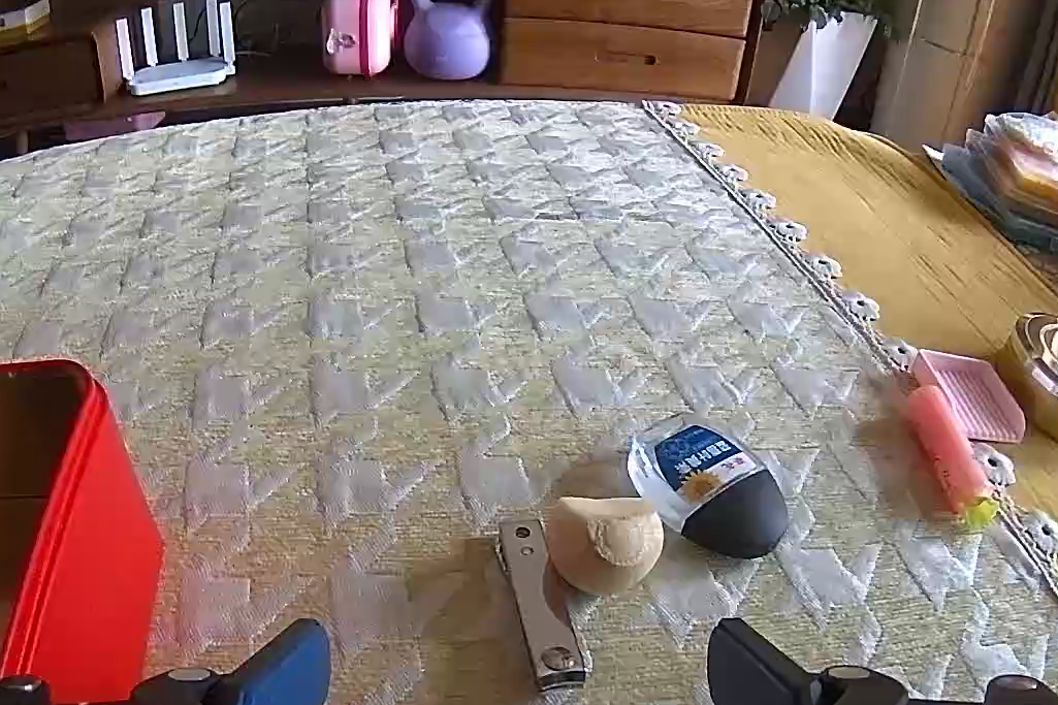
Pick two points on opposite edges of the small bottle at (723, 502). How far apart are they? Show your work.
Physical span ≈ 5.2 cm
Endpoints: (647, 431), (772, 548)
Span in pixels = sqrt((772 - 647)^2 + (548 - 431)^2) = 171 px
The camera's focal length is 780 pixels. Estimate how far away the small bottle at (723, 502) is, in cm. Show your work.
Depth = focal length * physical span / span in pixels = 780 * 5.2 / 171 = 23.7 cm
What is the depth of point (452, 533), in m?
0.222
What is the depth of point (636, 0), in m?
1.317
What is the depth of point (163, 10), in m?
1.348
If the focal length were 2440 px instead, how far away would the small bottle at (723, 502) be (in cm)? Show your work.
Depth = focal length * physical span / span in pixels = 2440 * 5.2 / 171 = 74.2 cm
